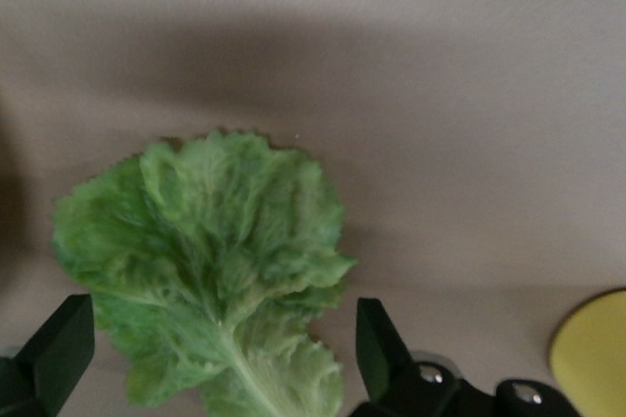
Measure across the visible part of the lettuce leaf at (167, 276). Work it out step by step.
Actual span ~ 10.5 cm
Edges: (71, 276), (345, 276)
Span in pixels = 345 - 71 = 274 px
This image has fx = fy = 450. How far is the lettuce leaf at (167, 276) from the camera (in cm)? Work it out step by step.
Depth = focal length * actual span / span in pixels = 450 * 10.5 / 274 = 17.2 cm
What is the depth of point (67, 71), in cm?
16.9
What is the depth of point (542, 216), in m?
0.187
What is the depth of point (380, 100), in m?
0.173
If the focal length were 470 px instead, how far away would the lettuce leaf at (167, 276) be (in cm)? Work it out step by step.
Depth = focal length * actual span / span in pixels = 470 * 10.5 / 274 = 18.0 cm
